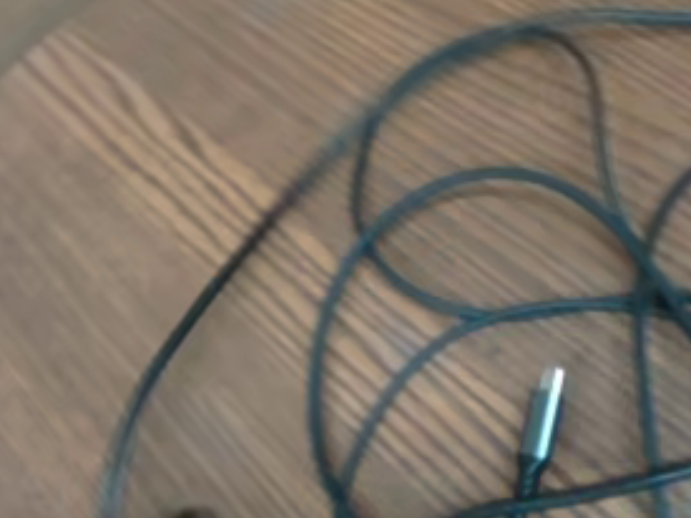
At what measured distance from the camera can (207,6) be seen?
0.404 meters

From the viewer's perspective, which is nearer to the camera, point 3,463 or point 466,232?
point 466,232

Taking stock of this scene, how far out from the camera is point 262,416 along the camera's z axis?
29.6cm

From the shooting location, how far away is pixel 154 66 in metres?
0.396

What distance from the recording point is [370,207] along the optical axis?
1.054 ft

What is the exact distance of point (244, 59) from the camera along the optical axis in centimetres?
37.9

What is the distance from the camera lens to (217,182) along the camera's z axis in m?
0.351

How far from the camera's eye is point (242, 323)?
31.7 centimetres

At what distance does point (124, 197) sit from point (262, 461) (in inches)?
5.47

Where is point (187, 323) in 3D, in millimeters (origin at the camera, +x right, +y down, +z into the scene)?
(-59, 25, 323)

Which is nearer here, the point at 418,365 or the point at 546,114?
the point at 418,365

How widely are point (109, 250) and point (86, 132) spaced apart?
0.068m

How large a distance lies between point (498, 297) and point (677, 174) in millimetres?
79

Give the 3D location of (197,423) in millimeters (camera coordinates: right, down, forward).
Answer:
(-52, 59, 303)

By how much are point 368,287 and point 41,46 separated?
0.231m

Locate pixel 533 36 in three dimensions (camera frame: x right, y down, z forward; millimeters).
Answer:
(79, -92, 332)

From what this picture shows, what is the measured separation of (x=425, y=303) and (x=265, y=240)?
0.243ft

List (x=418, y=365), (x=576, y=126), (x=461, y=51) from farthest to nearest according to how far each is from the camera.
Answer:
(x=461, y=51) > (x=576, y=126) > (x=418, y=365)

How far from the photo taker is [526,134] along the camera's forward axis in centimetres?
31.2

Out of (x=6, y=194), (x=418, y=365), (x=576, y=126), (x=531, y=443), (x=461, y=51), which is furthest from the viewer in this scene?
(x=6, y=194)

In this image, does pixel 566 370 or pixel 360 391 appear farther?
pixel 360 391

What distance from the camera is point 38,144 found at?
396 mm

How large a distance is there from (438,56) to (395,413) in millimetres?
154
